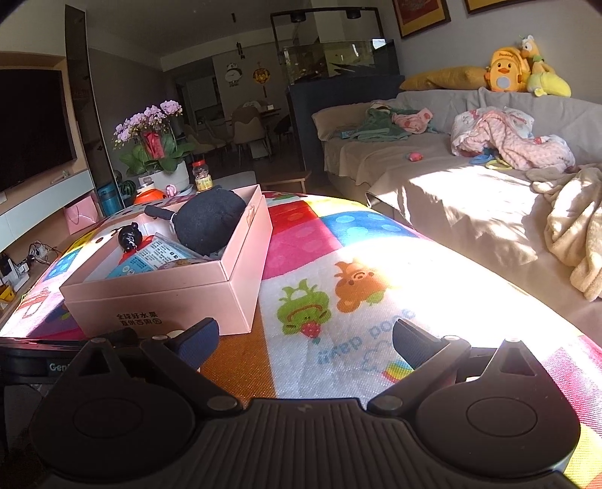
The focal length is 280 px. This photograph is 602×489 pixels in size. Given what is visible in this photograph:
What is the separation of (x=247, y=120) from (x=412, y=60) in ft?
7.813

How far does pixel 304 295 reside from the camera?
0.245 meters

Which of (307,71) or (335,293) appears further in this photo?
(307,71)

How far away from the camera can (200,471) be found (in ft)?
0.108

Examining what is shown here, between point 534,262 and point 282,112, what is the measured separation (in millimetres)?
4578

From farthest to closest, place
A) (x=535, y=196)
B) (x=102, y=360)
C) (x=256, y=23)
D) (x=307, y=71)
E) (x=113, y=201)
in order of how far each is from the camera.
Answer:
(x=256, y=23) → (x=307, y=71) → (x=113, y=201) → (x=535, y=196) → (x=102, y=360)

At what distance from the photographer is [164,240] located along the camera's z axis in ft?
0.926

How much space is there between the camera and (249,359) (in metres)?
0.191

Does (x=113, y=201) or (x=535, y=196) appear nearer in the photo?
(x=535, y=196)

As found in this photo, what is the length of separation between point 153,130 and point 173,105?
15.2cm

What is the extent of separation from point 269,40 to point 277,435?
19.325 feet

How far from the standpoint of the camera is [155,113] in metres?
1.025

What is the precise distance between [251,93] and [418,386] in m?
5.915

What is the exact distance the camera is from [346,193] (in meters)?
1.667

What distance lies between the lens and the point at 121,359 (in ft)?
0.236

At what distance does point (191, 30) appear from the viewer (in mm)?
3297

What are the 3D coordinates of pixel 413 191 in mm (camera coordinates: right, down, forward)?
(326, -189, 787)

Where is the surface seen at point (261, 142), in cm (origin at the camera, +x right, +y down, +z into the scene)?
(-67.9, -174.0, 411.8)

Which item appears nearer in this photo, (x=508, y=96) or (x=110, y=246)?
(x=110, y=246)

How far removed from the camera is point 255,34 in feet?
13.420

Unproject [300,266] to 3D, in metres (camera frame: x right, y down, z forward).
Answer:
(-0.005, 0.012, 0.285)

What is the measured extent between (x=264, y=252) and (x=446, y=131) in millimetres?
1495

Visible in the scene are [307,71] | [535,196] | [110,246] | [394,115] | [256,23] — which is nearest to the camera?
[110,246]
